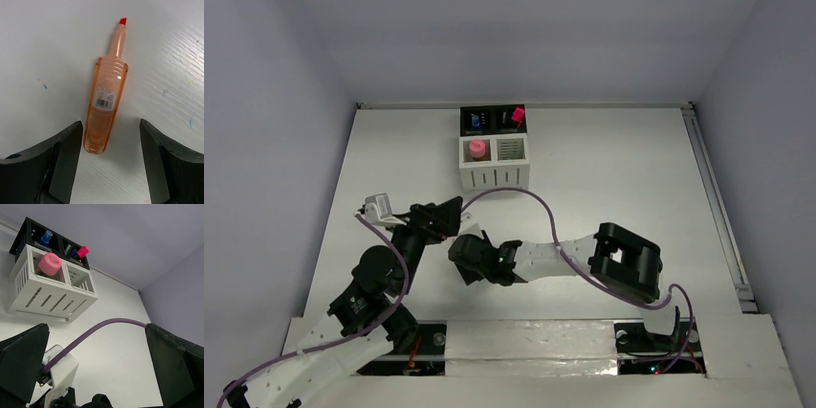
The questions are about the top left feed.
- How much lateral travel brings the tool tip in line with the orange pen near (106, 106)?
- 0.3cm to the left
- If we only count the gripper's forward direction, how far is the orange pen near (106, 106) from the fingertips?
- 0.7cm
